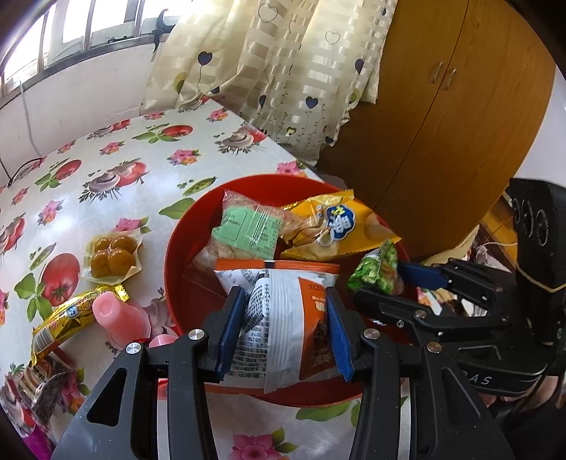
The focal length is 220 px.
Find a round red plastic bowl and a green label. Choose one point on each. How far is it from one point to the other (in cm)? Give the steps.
Round red plastic bowl: pixel (189, 302), depth ≈ 16.3 cm
Green label: pixel (246, 229), depth ≈ 15.9 cm
Offset across the image ≈ 7.8 cm
Depth offset = 16.3 − 15.9 = 0.4 cm
Total distance = √(offset across the image² + depth offset²) = √(7.8² + 0.4²) = 7.8 cm
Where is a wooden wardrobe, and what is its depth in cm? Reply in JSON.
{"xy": [451, 168], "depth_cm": 58.8}
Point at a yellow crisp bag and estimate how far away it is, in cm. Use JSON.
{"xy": [339, 227], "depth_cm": 17.6}
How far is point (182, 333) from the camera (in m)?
0.110
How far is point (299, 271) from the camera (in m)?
0.117
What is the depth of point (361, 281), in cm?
13.6
